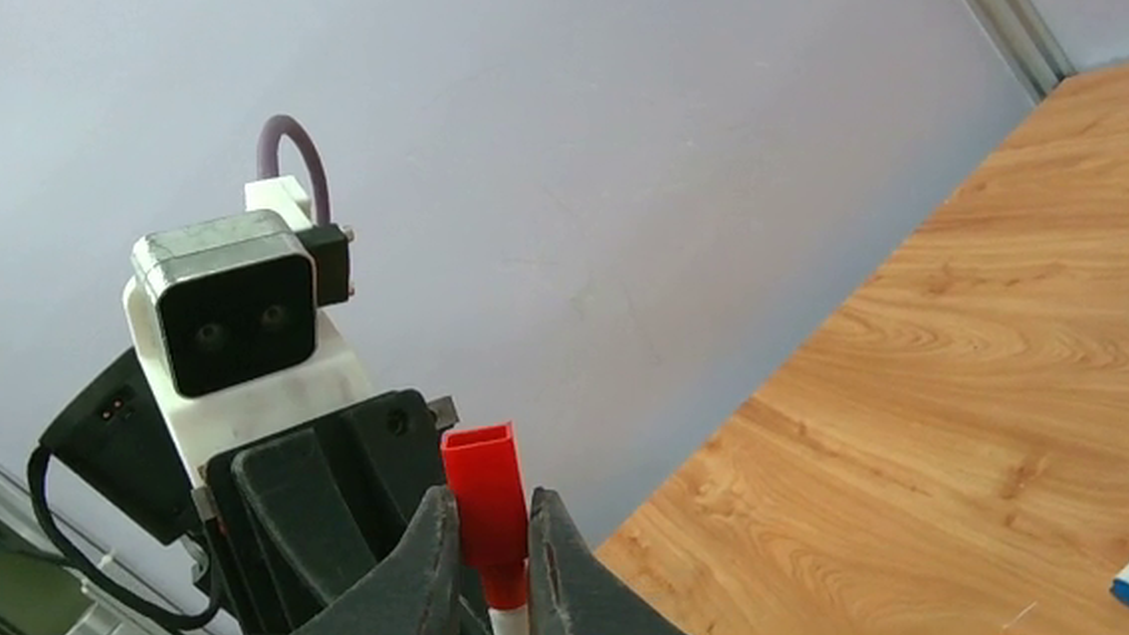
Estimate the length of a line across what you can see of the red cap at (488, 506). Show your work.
Physical span ≈ 3.3 cm
Opposite edges: (475, 430), (506, 608)
Apparent span = √((506 - 475)² + (608 - 430)²) = 181 px
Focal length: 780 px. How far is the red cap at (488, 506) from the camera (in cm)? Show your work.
Distance = focal length · physical span / apparent span = 780 · 3.3 / 181 = 14.2 cm
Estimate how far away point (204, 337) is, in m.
0.20
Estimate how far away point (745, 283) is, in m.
0.80
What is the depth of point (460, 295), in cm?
75.9
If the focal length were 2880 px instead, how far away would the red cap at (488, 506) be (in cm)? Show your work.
Distance = focal length · physical span / apparent span = 2880 · 3.3 / 181 = 52.5 cm
